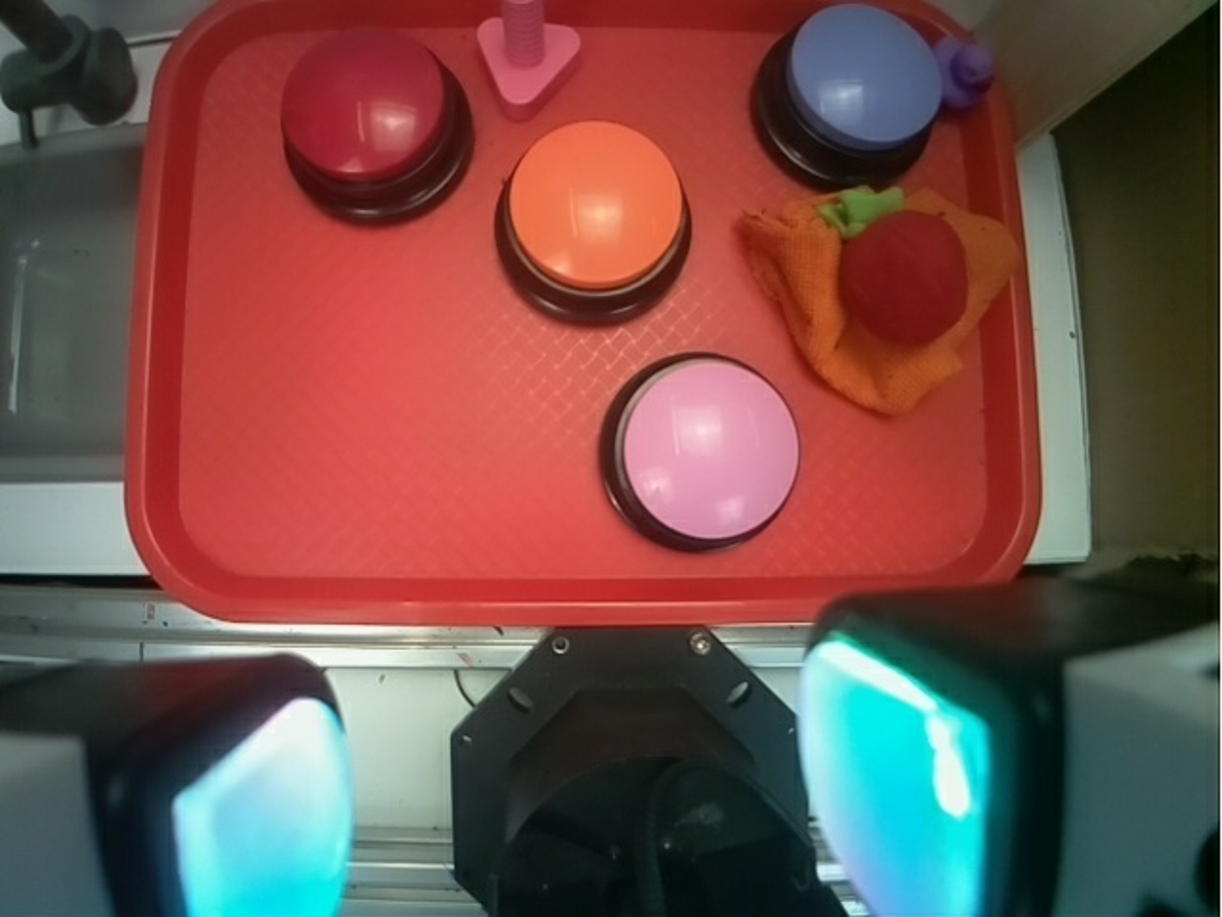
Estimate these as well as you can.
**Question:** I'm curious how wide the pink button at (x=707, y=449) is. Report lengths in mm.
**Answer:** 83 mm

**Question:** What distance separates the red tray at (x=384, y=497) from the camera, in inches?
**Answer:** 11.3 in

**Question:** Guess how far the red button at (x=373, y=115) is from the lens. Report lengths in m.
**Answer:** 0.256 m

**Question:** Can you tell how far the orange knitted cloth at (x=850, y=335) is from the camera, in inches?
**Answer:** 10.6 in

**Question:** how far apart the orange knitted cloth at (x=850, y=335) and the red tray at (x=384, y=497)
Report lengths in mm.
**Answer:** 219 mm

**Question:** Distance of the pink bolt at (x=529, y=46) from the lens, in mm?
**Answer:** 277 mm

